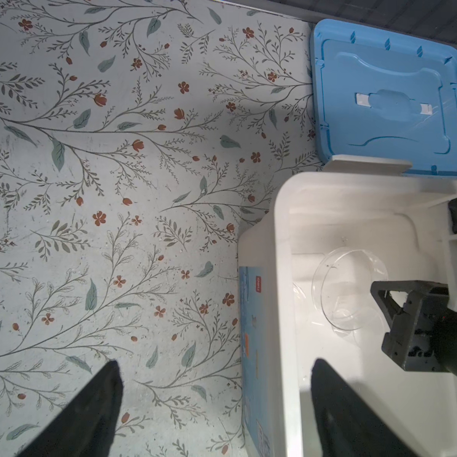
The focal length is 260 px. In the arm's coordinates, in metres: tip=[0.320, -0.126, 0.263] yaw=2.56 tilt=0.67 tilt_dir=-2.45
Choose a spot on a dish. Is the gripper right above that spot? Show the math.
Dish: pixel (349, 288)
Going straight down, the gripper lands at: (170, 304)
Offset right in the picture ≈ 0.273 m
Offset up in the picture ≈ 0.014 m
Picture right, in the arm's axes = (cos(yaw), sin(yaw)) = (cos(2.56), sin(2.56)) = (-0.836, 0.549)
Picture up, in the arm's axes = (-sin(yaw), cos(yaw)) = (-0.549, -0.836)
Move = offset right · picture right + offset up · picture up = 0.273 · (-0.836, 0.549) + 0.014 · (-0.549, -0.836) = (-0.236, 0.138) m
Goal = tip + move = (0.320, -0.126) + (-0.236, 0.138) = (0.084, 0.012) m
Length of the move = √((-0.236)² + 0.138²) = 0.273 m
Lined up (within 0.02 m)? 0.273 ≥ 0.02, so no
